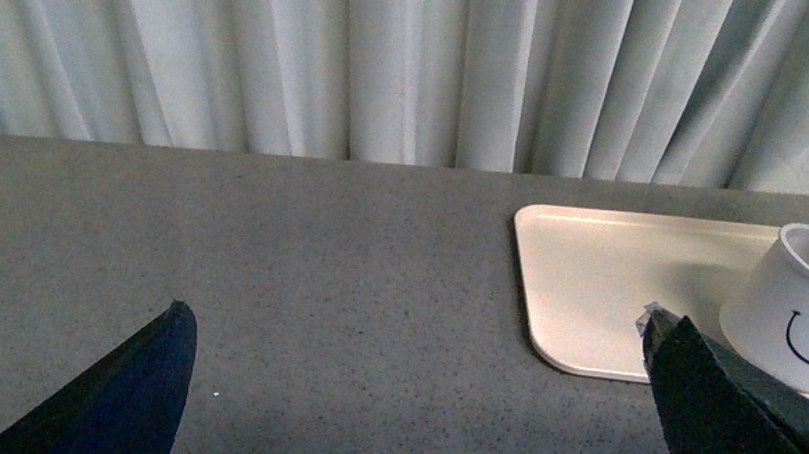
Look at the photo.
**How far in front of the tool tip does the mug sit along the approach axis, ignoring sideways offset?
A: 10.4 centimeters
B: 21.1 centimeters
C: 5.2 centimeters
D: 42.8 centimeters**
B

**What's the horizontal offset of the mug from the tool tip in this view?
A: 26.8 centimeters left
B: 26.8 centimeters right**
B

